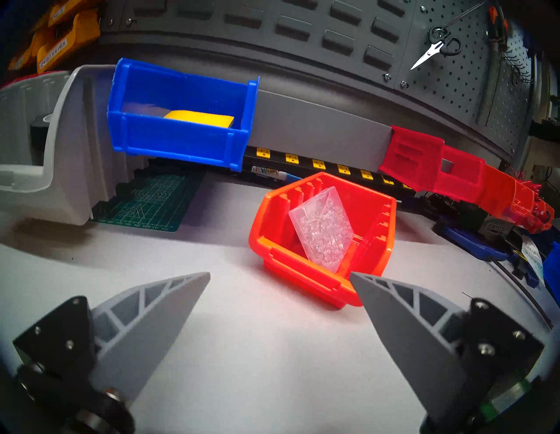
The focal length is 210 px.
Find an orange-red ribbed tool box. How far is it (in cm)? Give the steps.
Location: (300, 270)
Edge pixels: (261, 204), (387, 262)
Span in pixels = sqrt((387 - 261)**2 + (262 - 204)**2) = 139 px
Actual span ~ 10.4 cm
Depth = focal length * actual span / span in pixels = 210 * 10.4 / 139 = 15.7 cm
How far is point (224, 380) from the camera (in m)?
0.112
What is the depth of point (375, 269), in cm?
14.4
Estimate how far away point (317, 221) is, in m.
0.214
